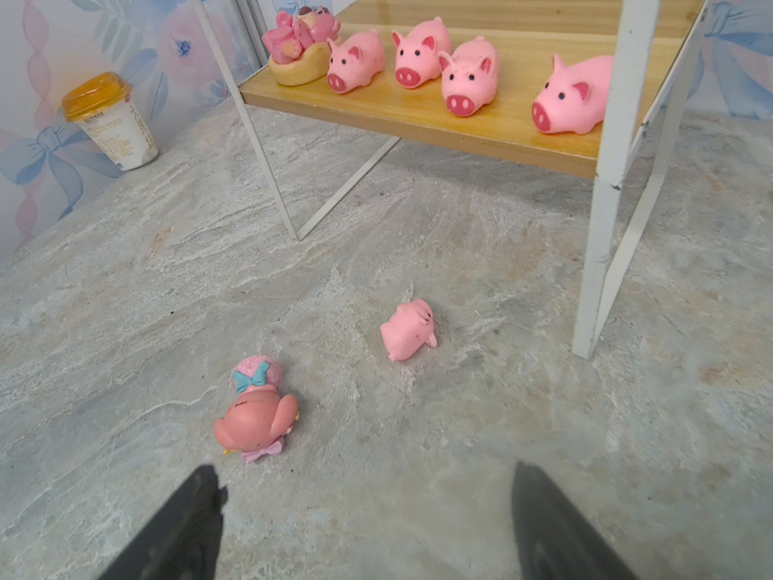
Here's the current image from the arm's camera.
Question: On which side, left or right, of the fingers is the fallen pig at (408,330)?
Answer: Right.

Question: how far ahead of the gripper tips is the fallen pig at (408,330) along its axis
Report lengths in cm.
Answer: ~20.4 cm.

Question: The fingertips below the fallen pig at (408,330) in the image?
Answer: Yes.

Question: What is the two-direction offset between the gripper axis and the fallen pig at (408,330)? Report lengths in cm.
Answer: 2.4 cm right / 11.8 cm down.

